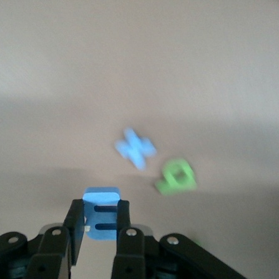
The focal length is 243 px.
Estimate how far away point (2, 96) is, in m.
0.21
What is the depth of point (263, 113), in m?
0.20
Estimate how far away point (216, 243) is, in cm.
21.9
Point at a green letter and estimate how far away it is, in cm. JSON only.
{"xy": [176, 177], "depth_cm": 20.9}
